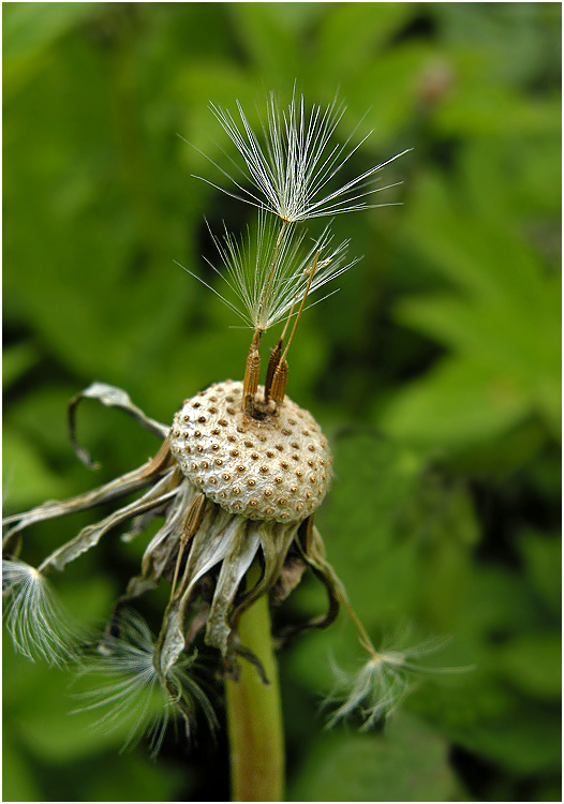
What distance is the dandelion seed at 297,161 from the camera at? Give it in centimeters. 6 centimeters
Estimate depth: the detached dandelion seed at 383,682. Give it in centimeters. 7 centimeters
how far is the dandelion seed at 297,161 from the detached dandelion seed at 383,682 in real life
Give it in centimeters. 3 centimeters
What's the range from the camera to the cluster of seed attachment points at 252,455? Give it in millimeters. 59 millimeters
